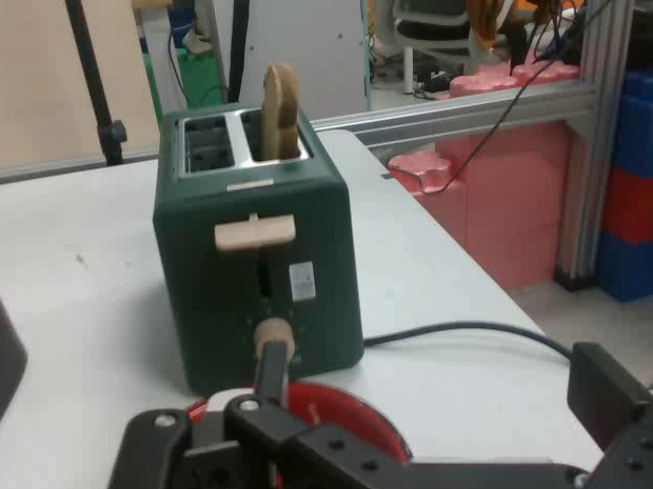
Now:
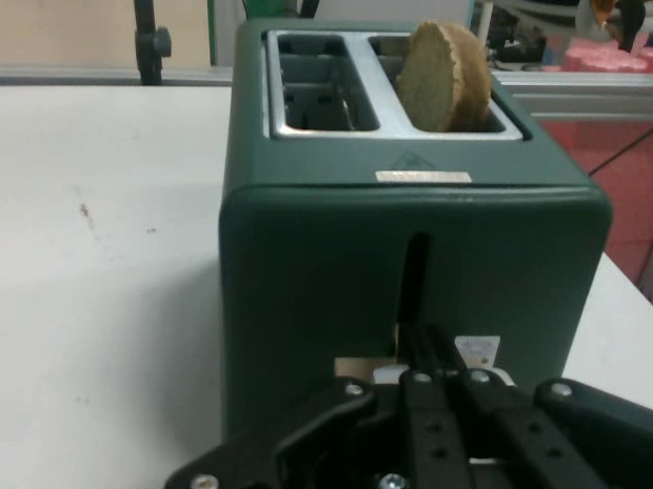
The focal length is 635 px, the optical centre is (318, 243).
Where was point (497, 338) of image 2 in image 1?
[310, 262]
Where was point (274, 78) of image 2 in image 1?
[180, 147]
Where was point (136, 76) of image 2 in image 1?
[102, 160]
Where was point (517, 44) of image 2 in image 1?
[442, 74]
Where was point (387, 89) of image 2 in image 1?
[243, 142]
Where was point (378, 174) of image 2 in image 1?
[228, 187]
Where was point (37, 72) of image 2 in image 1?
[22, 169]
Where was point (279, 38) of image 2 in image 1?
[186, 123]
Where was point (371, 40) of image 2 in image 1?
[241, 115]
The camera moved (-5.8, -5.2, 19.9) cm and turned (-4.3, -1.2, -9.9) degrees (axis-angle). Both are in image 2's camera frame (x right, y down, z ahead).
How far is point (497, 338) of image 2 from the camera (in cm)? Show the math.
Same point in image 1: (310, 262)
Lens distortion: small
Corrected for the turn = (310, 262) rotated by (4.3, 1.2, 9.9) degrees = (324, 214)
Disparity in x = 324 - 497 = -173 px
Pixels from centre = 324 - 318 = 6 px
Depth = (focal length · move right - pixels from centre · move ahead) / disparity = (635 · (-5.8) - 6 · 19.9) / (-173) = (-3683 - 119.4) / (-173) = -3802.4 / (-173) = 22.0 cm
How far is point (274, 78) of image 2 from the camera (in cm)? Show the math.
Same point in image 1: (180, 147)
Lens distortion: small
Corrected for the turn = (180, 147) rotated by (4.3, 1.2, 9.9) degrees = (215, 77)
Disparity in x = 215 - 274 = -59 px
Pixels from centre = 215 - 318 = -103 px
Depth = (focal length · move right - pixels from centre · move ahead) / disparity = (635 · (-5.8) - (-103) · 19.9) / (-59) = (-3683 - (-2049.7)) / (-59) = -1633.3 / (-59) = 27.7 cm
